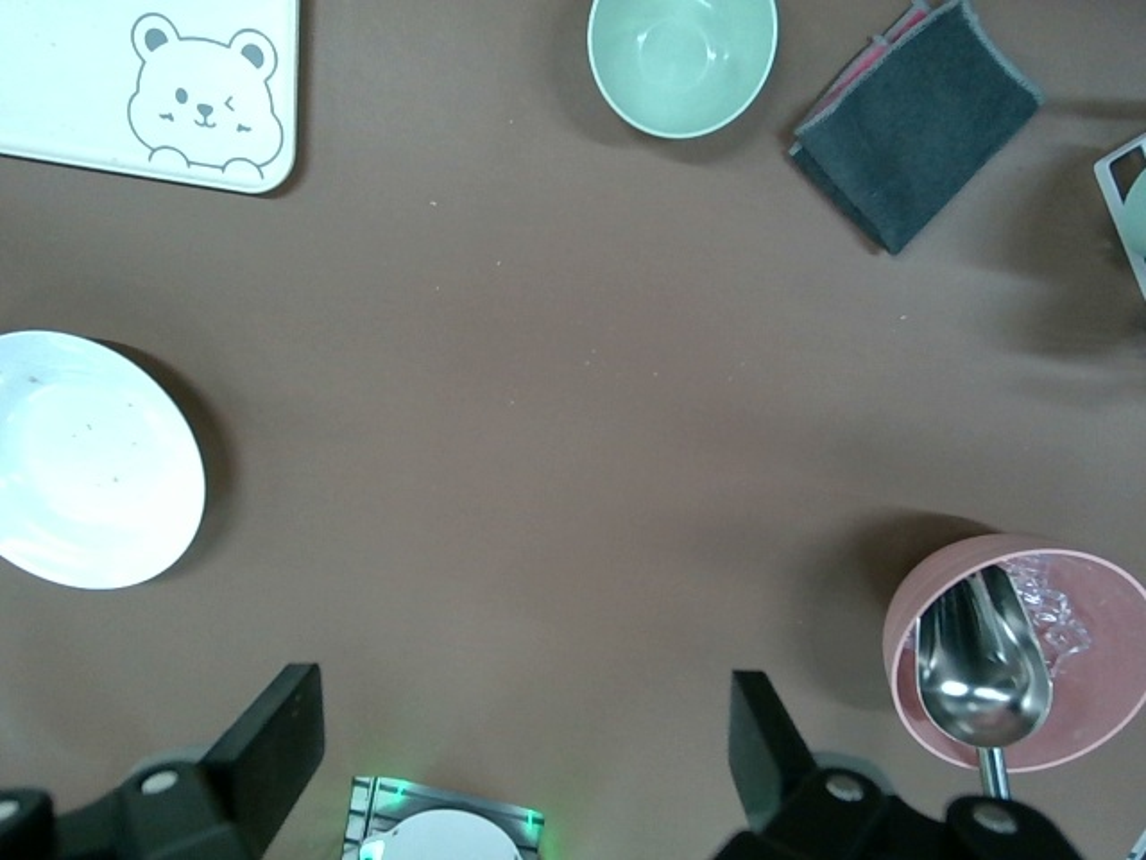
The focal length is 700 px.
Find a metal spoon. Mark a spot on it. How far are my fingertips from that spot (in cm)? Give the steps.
Where the fingertips would meet: at (532, 685), depth ≈ 16.4 cm
Metal spoon: at (980, 670), depth ≈ 55.4 cm
Ahead = object depth − fingertip depth = 55.4 − 16.4 = 39.0 cm
Right of the fingertips ≈ 33.6 cm
Down from the fingertips ≈ 13.2 cm
Total distance = √(ahead² + right² + down²) = √(39.0² + 33.6² + 13.2²) = 53.1 cm
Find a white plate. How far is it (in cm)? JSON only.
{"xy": [101, 464], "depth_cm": 59.1}
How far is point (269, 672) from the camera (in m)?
0.660
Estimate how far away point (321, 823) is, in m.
0.714
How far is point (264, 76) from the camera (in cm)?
49.8
